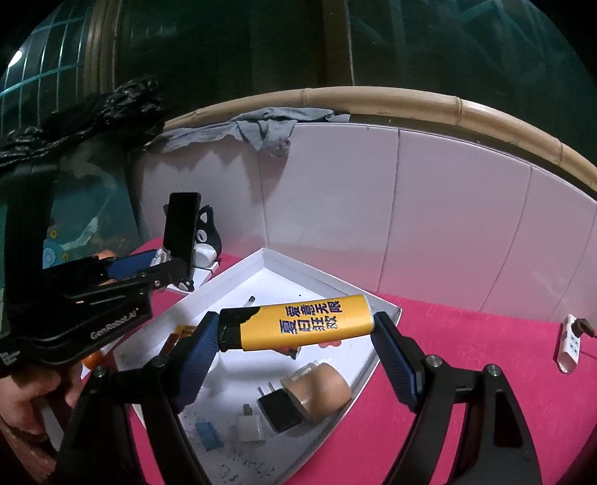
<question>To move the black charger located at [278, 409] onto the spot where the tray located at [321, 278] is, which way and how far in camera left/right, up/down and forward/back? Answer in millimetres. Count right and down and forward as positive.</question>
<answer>(55, -117, 150)</answer>
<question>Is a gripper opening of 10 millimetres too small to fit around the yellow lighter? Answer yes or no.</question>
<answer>Yes</answer>
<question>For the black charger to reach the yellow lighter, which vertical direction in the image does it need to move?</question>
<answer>up</answer>
